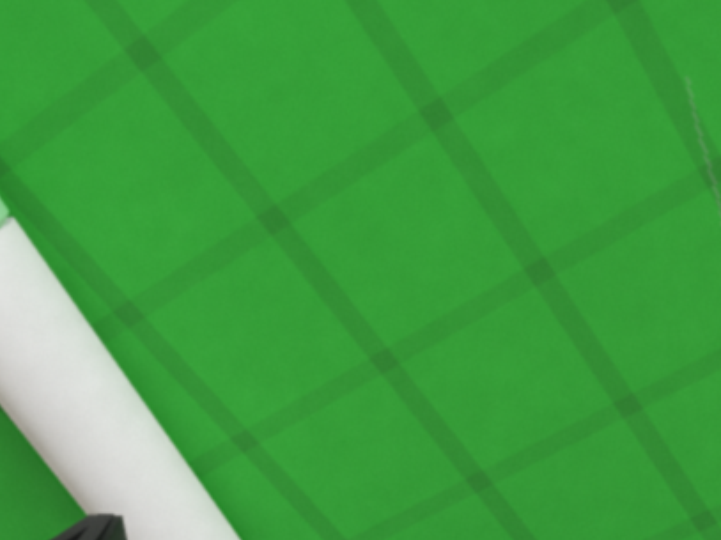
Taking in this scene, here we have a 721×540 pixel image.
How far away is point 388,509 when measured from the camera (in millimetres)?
130

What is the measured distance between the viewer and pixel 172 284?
0.117m

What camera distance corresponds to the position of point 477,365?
118mm

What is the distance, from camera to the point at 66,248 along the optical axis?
0.116m

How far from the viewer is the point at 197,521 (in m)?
0.120

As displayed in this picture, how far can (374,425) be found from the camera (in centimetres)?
12.4

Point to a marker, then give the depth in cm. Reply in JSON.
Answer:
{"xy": [89, 424], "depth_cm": 11.1}

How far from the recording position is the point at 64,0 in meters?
0.103
